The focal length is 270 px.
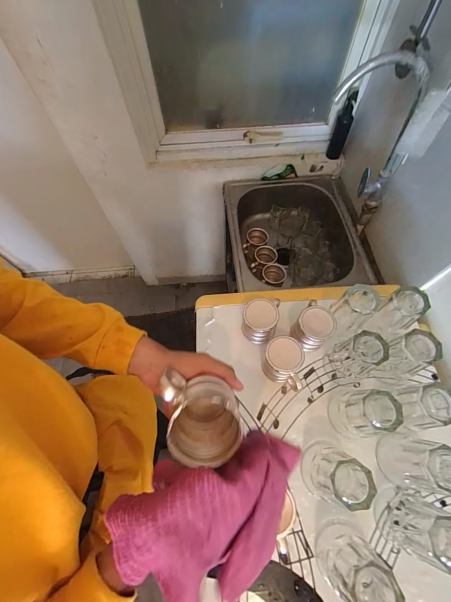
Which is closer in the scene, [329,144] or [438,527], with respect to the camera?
[438,527]

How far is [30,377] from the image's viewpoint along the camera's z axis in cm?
24.1

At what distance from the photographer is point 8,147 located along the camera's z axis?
1.03 metres

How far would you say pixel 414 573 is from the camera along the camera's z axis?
0.43 meters

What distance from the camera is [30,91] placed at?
0.73 metres

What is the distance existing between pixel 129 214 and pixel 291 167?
2.152ft

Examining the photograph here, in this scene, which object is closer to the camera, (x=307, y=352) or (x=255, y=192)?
(x=307, y=352)

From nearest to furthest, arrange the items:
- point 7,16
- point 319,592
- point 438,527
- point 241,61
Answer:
point 438,527
point 319,592
point 7,16
point 241,61

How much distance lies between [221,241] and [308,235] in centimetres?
42.1

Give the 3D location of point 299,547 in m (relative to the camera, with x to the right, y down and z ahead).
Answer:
(0.126, 0.419, 0.453)

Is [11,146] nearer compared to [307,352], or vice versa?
[307,352]

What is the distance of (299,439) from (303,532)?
0.14 metres

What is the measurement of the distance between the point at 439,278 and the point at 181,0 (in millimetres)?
974

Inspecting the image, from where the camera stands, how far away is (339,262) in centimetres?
85.8

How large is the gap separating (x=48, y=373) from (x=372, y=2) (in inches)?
39.05

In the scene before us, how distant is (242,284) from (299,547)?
0.58 metres

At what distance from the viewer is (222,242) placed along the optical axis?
122.1 centimetres

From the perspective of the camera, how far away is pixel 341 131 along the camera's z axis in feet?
2.77

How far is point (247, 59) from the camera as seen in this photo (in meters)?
0.86

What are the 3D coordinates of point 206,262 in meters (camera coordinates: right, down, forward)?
(-0.096, -0.195, 1.373)

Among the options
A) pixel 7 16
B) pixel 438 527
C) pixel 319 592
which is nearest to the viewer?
pixel 438 527

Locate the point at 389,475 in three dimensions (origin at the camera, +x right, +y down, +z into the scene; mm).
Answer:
(303, 323, 494)

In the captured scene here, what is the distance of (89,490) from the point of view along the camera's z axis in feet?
0.99
